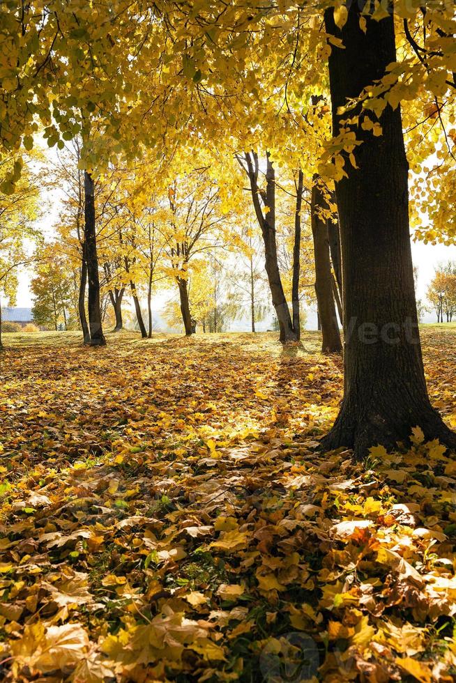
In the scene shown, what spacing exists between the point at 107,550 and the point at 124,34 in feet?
16.1

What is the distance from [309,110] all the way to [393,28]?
226 centimetres

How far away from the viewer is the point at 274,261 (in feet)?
44.0

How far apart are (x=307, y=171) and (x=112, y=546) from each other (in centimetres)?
573

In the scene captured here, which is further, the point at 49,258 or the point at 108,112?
the point at 49,258

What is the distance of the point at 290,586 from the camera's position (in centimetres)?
199

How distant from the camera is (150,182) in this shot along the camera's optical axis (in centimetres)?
588

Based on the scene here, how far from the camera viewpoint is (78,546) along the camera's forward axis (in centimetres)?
240

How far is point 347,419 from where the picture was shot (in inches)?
143

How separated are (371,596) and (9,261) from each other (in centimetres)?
1808

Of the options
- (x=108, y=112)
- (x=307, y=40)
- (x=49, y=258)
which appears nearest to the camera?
(x=108, y=112)

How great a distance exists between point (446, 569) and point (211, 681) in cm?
123

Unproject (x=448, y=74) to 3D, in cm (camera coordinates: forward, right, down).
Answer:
(251, 140, -169)

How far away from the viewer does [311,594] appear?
192 cm

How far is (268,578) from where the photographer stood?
2004mm

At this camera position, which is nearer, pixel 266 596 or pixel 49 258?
pixel 266 596

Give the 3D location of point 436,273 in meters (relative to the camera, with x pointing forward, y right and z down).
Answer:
(49.81, 26.28, -8.56)

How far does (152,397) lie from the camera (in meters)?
6.24

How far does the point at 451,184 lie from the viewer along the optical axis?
18.6ft

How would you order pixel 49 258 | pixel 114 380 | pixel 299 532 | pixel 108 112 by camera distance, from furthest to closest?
pixel 49 258 > pixel 114 380 > pixel 108 112 > pixel 299 532

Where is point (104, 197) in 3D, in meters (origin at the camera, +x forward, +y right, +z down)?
(16.39, -5.12, -5.96)

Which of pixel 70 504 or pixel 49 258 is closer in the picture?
pixel 70 504

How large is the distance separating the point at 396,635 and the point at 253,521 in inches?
42.2
